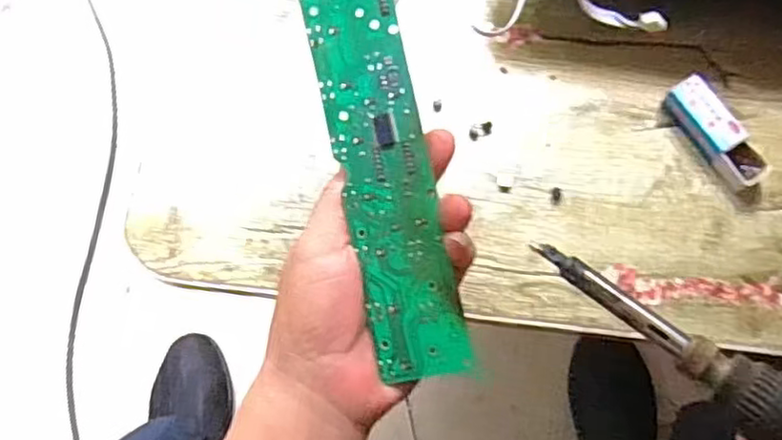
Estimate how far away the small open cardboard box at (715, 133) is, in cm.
40.0
